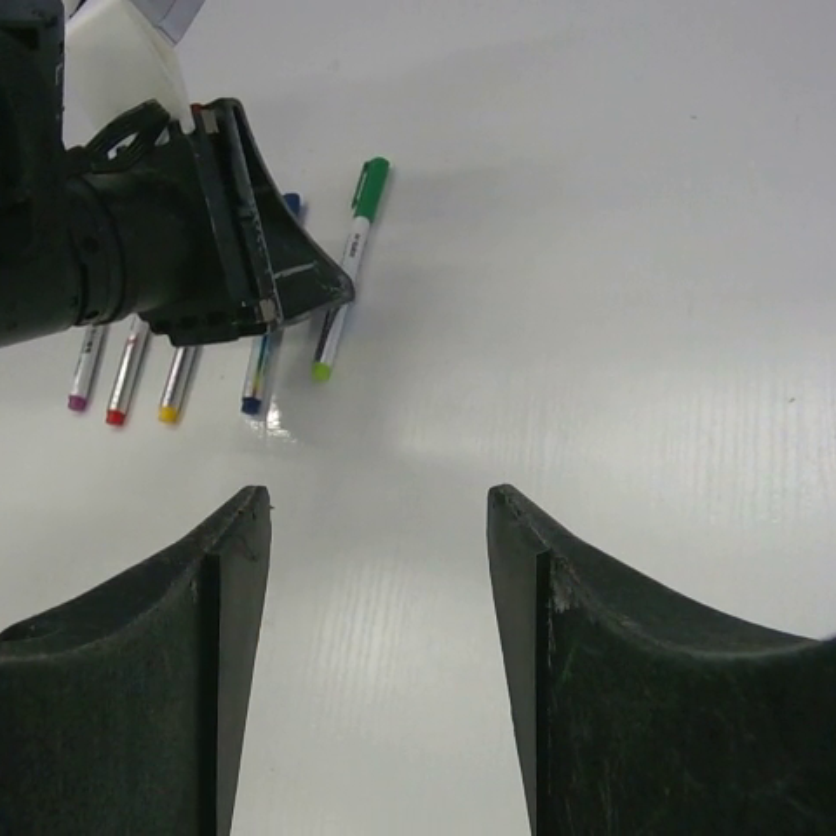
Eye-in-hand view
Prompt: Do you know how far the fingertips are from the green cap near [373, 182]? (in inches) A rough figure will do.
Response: Roughly 12 inches.

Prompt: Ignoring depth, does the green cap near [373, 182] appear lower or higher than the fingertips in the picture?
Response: Higher.

